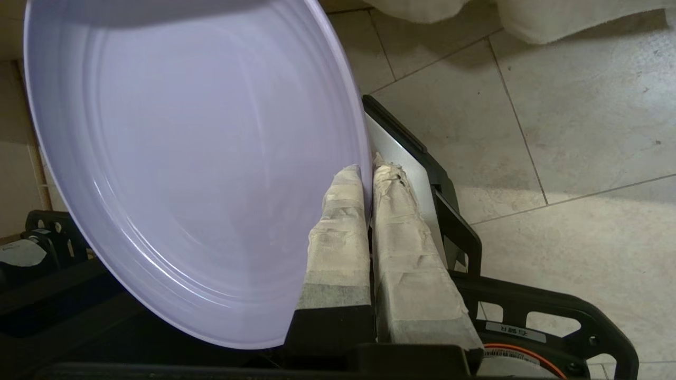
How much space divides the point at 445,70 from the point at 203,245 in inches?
23.60

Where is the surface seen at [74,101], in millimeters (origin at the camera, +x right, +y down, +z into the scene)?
(-147, -51, 189)

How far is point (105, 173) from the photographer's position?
20.4cm

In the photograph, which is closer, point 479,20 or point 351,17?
point 479,20

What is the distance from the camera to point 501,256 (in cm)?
70.4

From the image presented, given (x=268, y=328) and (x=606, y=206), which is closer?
(x=268, y=328)

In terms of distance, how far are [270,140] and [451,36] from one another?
593 mm

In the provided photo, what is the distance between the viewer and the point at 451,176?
706 mm

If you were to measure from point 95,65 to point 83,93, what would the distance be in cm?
1.9

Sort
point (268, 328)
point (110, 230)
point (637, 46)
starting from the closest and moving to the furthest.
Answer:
point (268, 328) < point (110, 230) < point (637, 46)

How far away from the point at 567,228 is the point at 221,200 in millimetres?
667

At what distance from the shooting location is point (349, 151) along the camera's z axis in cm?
14.3

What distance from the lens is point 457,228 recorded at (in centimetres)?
49.9

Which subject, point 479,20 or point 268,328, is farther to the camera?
point 479,20

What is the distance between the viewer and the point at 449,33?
63.7cm

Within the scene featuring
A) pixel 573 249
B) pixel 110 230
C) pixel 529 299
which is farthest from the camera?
pixel 573 249

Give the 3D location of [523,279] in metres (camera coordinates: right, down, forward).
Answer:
(0.376, 0.179, 0.697)

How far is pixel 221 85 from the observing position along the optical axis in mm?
167

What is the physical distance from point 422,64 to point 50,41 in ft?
2.03

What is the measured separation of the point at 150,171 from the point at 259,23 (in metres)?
0.11

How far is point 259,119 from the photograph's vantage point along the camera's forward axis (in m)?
0.16

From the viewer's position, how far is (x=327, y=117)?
0.14m

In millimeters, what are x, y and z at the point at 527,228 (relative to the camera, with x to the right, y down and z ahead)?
(368, 71, 668)
